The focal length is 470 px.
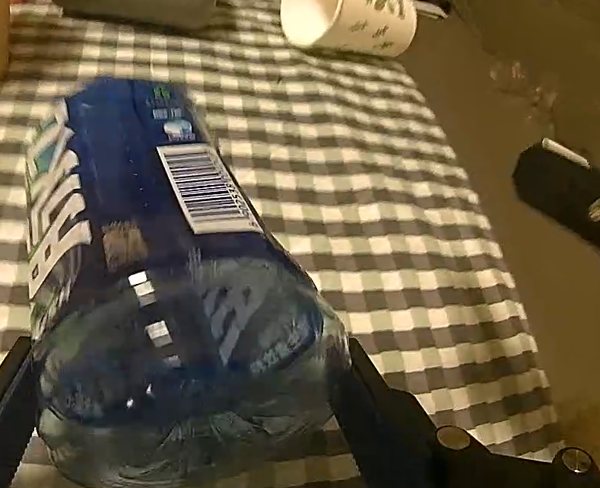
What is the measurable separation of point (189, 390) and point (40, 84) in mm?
203

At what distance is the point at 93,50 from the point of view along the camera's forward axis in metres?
0.237

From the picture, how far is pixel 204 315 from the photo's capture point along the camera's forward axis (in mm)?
85

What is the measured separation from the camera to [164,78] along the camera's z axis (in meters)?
0.241

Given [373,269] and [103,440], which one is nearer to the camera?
[103,440]

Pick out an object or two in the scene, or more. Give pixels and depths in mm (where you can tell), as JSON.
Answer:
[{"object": "leaf-print cup", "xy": [345, 7], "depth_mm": 268}, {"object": "blue see-through cup", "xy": [144, 236]}]

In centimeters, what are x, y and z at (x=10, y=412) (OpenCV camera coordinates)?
(-5.4, 3.4, 7.4)

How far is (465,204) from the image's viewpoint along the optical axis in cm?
26.1

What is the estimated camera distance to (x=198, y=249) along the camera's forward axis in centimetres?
9.1

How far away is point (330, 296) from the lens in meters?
0.192

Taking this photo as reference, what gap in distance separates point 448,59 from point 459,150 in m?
0.313

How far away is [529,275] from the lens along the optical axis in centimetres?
58.5

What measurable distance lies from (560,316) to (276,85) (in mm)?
516

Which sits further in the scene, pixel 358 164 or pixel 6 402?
pixel 358 164

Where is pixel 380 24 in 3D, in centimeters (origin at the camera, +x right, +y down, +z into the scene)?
(6.2, -14.6, 29.3)

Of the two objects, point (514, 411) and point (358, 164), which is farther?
point (358, 164)

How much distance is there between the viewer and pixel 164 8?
24.7 cm

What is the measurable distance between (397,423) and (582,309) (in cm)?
65.3
